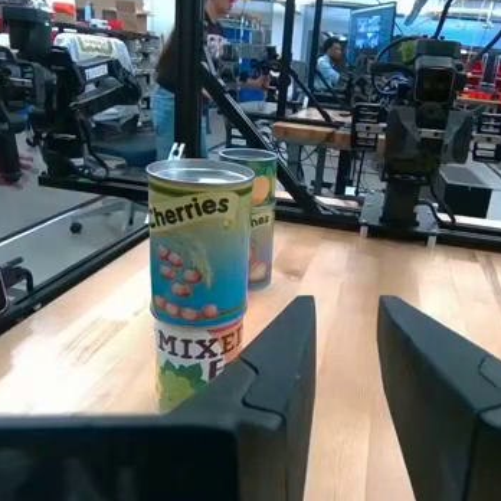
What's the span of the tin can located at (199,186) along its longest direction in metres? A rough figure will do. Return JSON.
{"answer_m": 0.11}

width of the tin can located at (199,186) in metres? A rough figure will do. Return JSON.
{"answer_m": 0.06}

